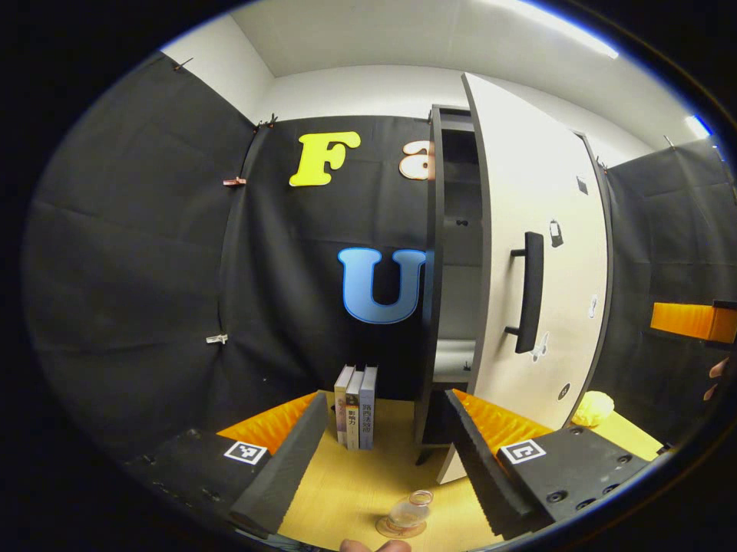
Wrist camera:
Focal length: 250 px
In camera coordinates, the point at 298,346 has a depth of 977 mm.
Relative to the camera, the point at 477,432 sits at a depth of 82 mm.
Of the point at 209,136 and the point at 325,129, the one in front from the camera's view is the point at 209,136.
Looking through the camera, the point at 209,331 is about 816 mm away.
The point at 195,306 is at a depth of 753 mm.
